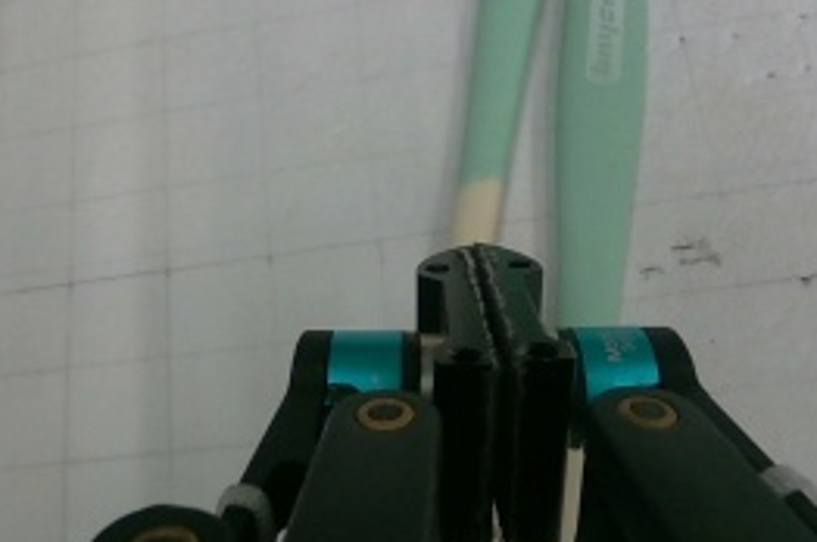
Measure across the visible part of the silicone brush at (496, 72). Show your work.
Real size ≈ 1.3 cm
Edge pixels: (471, 69), (529, 77)
Apparent size = √((529 − 471)² + (77 − 69)²) = 59 px
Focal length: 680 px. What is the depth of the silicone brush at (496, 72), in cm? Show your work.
Depth = focal length × real size / apparent size = 680 × 1.3 / 59 = 15.0 cm
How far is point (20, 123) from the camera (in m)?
0.165
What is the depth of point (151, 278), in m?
0.150
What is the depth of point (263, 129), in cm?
15.6
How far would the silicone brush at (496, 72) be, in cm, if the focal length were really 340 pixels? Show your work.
Depth = focal length × real size / apparent size = 340 × 1.3 / 59 = 7.5 cm
